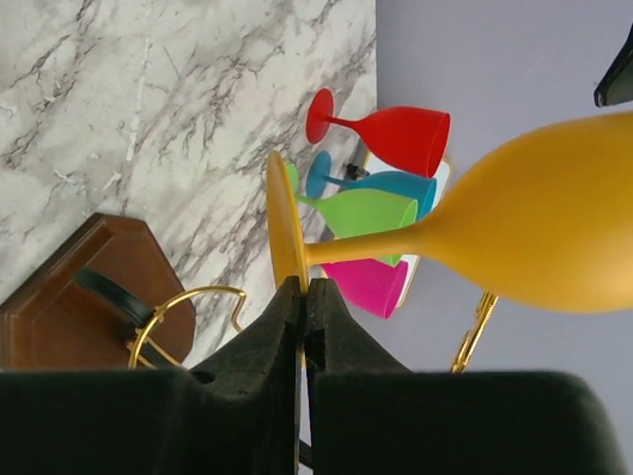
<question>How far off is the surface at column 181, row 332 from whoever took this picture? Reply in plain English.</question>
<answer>The distance between the lens and the surface at column 181, row 332 is 47 centimeters.</answer>
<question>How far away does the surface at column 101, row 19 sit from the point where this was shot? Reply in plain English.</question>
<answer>The surface at column 101, row 19 has a depth from the camera of 30 centimeters.</answer>
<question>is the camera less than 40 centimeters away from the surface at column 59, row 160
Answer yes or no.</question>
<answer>yes</answer>
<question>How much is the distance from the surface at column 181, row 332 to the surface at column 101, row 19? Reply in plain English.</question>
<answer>The distance separating the surface at column 181, row 332 and the surface at column 101, row 19 is roughly 29 centimeters.</answer>
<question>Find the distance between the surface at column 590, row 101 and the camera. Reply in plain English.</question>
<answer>The range from the camera to the surface at column 590, row 101 is 68 centimeters.</answer>
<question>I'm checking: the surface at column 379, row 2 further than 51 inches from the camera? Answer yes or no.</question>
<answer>no</answer>
